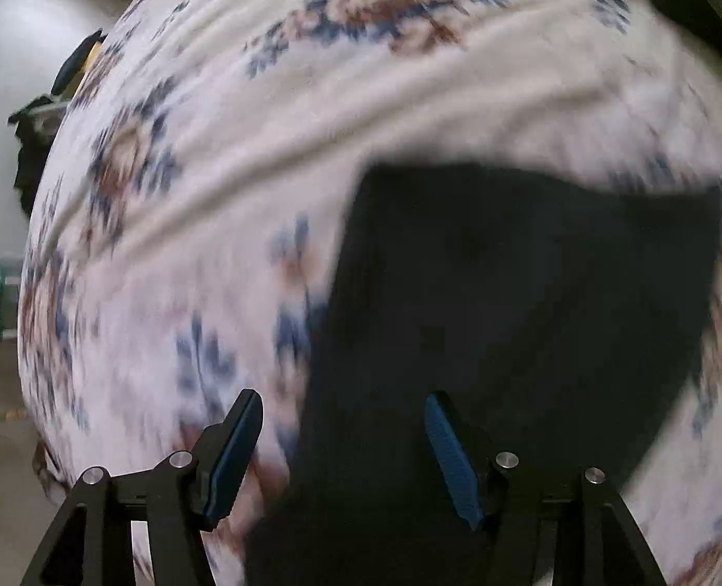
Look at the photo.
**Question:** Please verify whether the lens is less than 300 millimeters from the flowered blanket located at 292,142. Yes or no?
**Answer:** Yes

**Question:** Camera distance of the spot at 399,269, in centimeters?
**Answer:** Approximately 20 centimeters.

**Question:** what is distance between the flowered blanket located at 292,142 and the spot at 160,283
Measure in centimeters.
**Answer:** About 18 centimeters apart.

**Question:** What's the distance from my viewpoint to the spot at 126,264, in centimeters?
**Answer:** Somewhere near 28 centimeters.

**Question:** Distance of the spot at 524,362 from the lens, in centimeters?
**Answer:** Somewhere near 18 centimeters.

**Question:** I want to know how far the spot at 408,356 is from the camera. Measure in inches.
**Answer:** Around 8 inches.

